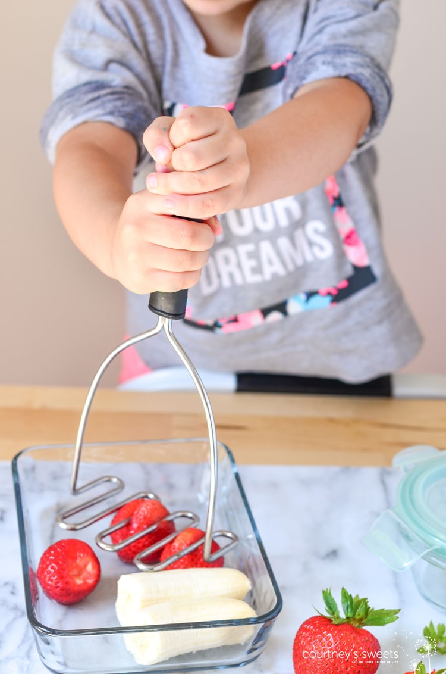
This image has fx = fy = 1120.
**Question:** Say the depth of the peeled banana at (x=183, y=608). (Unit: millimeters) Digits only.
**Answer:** 715

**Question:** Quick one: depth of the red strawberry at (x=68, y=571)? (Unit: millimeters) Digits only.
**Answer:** 741

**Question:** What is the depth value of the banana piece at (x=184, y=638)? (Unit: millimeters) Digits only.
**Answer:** 685

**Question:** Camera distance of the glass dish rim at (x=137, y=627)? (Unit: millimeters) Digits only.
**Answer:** 672

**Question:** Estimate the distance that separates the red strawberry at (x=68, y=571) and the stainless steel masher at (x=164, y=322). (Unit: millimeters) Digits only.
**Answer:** 180

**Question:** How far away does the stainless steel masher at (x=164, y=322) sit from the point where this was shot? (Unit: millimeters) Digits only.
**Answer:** 704

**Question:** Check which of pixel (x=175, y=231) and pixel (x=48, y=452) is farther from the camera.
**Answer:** pixel (x=48, y=452)

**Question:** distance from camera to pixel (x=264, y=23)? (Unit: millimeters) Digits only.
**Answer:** 1060

